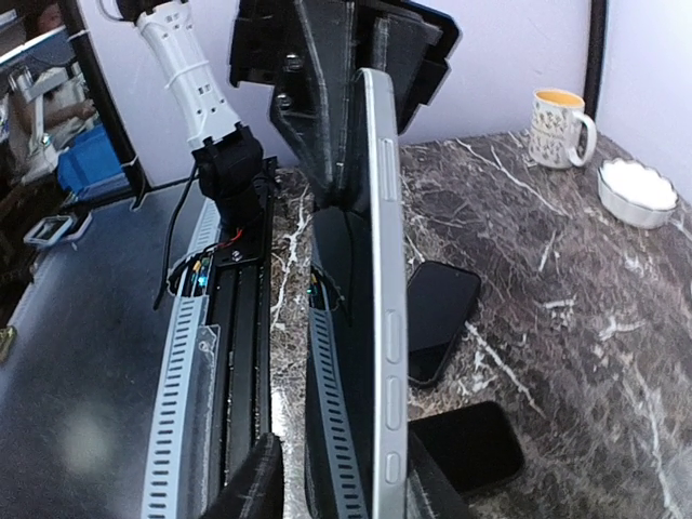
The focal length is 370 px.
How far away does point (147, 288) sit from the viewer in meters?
0.47

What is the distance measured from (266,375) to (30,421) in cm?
32.8

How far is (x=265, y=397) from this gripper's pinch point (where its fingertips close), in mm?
261

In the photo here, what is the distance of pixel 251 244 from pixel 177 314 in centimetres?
13.8

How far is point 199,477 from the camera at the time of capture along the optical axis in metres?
0.28

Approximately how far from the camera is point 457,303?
36.8 cm

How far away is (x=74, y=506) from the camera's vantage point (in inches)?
9.80

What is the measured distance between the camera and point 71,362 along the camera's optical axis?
39.0 cm

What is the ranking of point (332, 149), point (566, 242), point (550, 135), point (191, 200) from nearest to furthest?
point (332, 149) → point (566, 242) → point (550, 135) → point (191, 200)

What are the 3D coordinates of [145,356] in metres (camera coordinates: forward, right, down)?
(0.385, -0.223, 0.112)

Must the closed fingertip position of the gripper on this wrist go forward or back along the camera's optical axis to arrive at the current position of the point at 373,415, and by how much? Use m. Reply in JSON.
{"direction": "back", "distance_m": 0.019}

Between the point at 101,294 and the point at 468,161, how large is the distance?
63.3 cm

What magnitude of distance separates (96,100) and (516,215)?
74.1 cm

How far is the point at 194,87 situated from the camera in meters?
0.40

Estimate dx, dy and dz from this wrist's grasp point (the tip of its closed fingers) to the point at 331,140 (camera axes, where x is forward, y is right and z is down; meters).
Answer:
(0.016, -0.002, -0.089)

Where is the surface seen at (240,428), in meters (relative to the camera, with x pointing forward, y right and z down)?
(0.311, -0.088, 0.155)

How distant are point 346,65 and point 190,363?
1.157 ft

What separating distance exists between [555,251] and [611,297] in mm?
96

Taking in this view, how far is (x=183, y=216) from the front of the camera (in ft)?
1.97

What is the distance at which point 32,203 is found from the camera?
2.80 metres

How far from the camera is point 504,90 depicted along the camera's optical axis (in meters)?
0.66

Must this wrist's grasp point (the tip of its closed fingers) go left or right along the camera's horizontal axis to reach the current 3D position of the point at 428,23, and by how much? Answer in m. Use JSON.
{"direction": "right", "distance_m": 0.042}

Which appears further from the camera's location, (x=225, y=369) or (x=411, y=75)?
(x=225, y=369)

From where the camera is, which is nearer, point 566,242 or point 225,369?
point 225,369

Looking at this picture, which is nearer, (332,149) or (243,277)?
(332,149)

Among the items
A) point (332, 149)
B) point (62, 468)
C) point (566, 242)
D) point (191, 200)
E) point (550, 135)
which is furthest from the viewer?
point (191, 200)

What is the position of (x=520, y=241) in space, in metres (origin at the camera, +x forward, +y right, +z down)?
(0.435, 0.237, -0.024)
